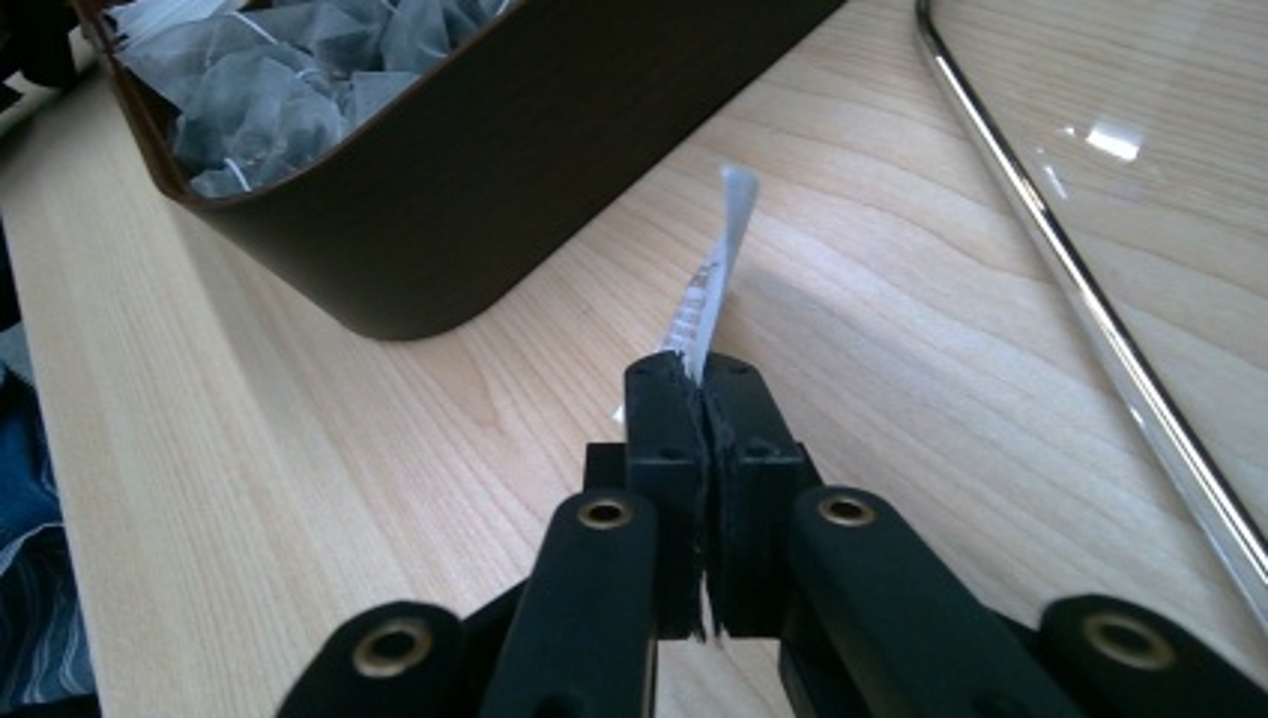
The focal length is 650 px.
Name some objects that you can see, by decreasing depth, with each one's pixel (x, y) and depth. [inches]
- dark brown box: [494, 160]; 6.2 in
- silver metal rod: [1194, 474]; 4.5 in

